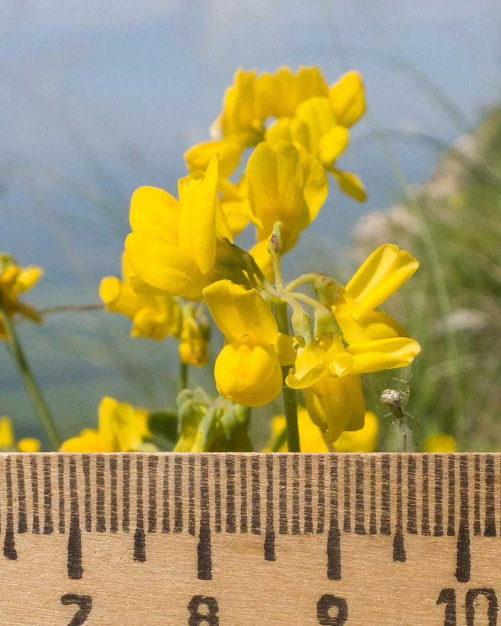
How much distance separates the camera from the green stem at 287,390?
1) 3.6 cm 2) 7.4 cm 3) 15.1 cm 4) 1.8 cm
2
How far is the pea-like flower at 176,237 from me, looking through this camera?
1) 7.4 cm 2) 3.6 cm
1
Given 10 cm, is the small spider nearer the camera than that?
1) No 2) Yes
2
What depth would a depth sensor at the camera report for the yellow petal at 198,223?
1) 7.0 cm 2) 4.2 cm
1
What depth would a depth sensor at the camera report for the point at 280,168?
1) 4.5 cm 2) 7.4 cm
2
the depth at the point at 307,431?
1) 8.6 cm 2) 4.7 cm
1
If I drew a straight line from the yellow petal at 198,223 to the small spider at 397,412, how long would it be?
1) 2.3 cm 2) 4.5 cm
1
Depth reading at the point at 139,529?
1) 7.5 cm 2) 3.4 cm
1
